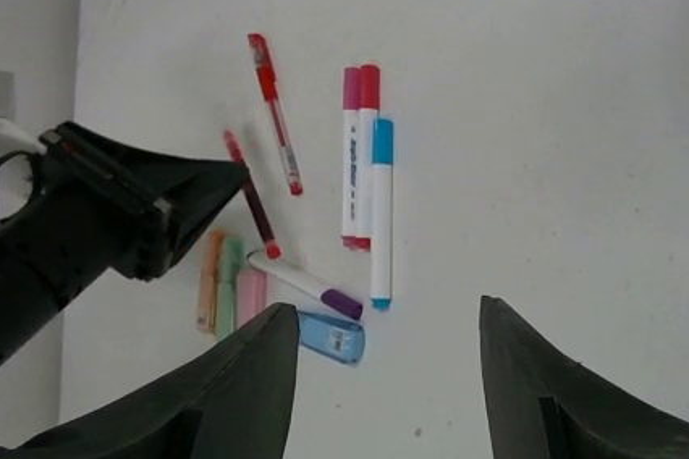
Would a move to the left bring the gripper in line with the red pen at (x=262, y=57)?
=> Yes.
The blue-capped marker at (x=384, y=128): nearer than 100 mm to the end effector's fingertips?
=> No.
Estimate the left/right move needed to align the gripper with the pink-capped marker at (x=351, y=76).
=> I'd say 33 mm left.
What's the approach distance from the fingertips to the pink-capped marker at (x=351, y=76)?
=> Roughly 278 mm.
